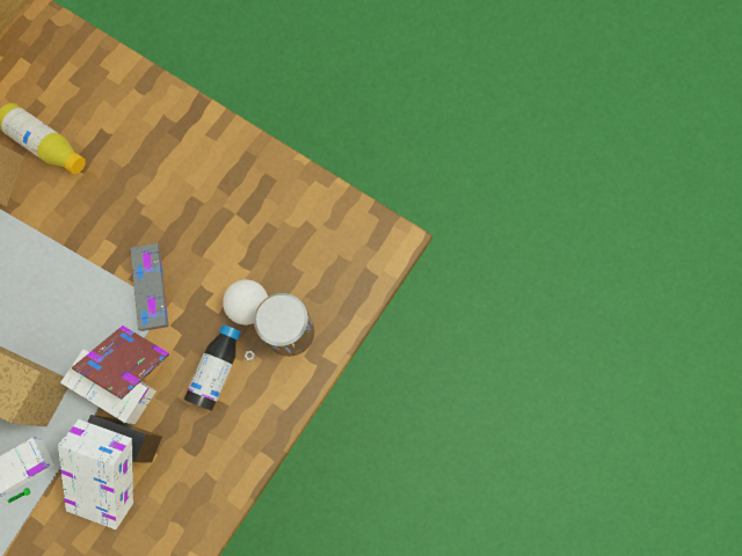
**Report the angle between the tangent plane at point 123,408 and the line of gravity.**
90°

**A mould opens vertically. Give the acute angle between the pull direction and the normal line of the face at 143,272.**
0°

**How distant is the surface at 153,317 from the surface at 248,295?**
0.159 m

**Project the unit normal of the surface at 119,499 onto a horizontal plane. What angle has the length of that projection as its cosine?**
1°

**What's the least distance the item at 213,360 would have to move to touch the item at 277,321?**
0.034 m

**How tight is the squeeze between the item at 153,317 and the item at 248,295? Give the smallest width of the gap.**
0.092 m

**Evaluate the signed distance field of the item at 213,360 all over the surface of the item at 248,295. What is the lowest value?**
0.010 m

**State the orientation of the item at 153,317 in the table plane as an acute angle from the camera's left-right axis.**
80°

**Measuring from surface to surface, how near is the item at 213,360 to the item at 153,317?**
0.073 m

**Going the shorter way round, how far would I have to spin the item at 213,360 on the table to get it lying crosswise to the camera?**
69°

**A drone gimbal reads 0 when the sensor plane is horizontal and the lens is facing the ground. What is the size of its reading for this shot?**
14°

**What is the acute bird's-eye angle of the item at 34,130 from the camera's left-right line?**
35°

